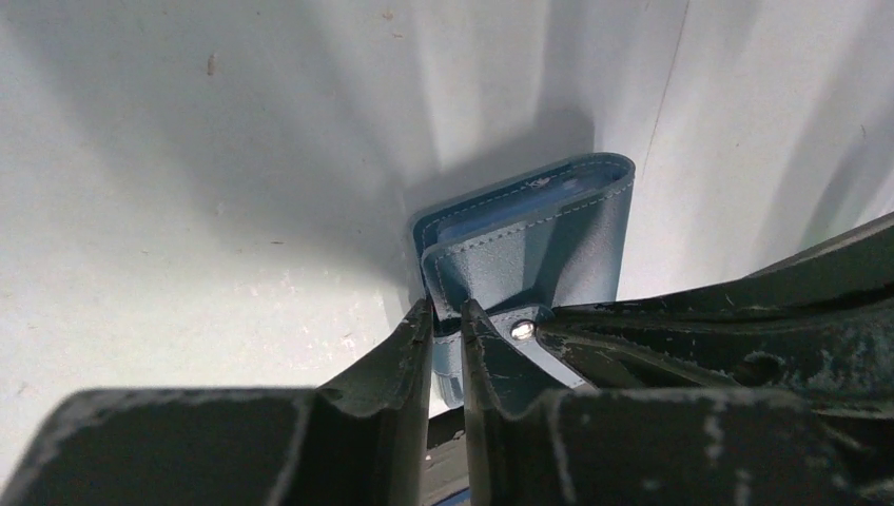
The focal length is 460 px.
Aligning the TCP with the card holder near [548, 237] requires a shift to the right.
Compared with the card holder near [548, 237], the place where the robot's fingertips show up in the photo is lower.
